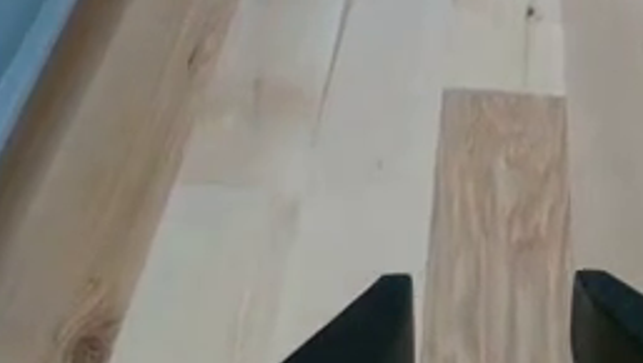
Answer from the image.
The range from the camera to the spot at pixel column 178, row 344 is 24.1 centimetres.
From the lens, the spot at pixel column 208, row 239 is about 26.5 centimetres away.
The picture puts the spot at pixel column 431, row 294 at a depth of 24.6 centimetres.
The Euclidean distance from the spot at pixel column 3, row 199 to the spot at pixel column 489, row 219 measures 15.9 centimetres.
